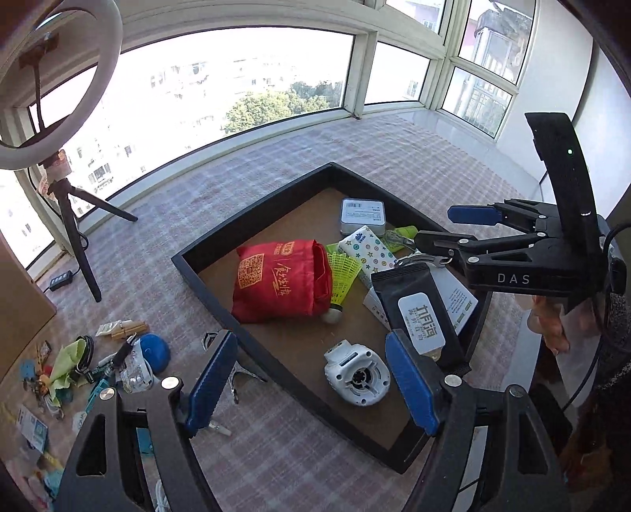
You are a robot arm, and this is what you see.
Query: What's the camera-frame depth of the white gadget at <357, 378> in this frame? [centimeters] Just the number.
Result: 22.1
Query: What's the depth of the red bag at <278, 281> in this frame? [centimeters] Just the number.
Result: 25.2
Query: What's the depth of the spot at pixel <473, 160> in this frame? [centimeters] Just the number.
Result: 65.1
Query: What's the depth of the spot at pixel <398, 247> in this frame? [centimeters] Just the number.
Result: 35.8
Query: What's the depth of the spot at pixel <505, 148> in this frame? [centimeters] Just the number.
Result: 85.0
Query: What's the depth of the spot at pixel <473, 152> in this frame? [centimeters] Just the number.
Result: 73.2
